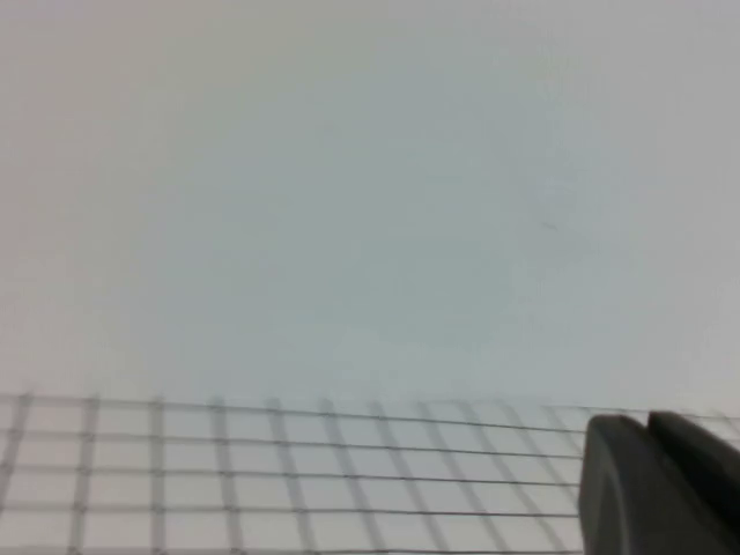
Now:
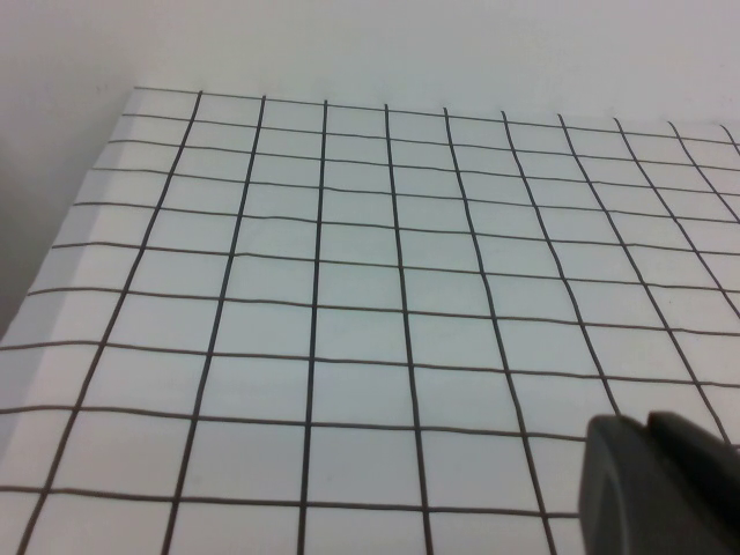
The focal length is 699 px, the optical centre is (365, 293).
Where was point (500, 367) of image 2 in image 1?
out of view
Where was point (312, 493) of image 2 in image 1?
out of view
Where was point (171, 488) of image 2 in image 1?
out of view
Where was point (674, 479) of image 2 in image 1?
on the gripper
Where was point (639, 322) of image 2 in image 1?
out of view
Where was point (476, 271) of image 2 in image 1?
out of view
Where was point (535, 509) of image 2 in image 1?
out of view
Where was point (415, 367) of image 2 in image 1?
out of view
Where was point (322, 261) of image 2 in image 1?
out of view
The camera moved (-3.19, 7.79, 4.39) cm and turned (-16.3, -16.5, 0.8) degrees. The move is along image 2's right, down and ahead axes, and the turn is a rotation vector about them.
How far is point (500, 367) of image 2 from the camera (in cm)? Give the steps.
In image 1: out of view, so can't triangulate
Depth by eye ≈ 42.4 cm
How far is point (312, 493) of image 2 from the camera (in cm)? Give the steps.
In image 1: out of view, so can't triangulate
Depth by eye ≈ 34.3 cm
